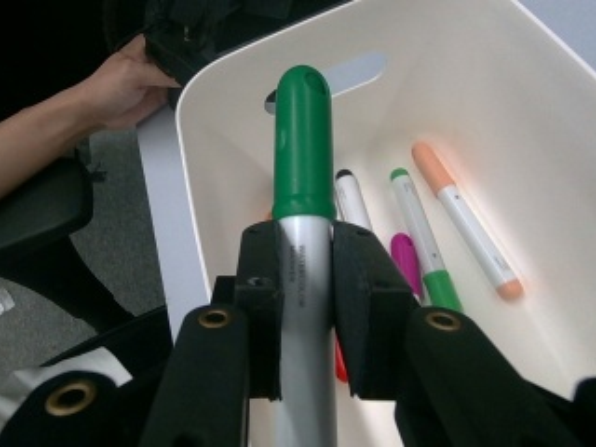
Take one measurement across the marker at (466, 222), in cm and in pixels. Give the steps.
Actual size ≈ 13.2 cm
Opposite edges: (414, 145), (516, 297)
Size in the image = √((516 − 414)² + (297 − 145)²) = 183 px
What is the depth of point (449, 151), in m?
0.309
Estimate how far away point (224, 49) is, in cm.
32.9
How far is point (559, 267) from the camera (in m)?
0.241
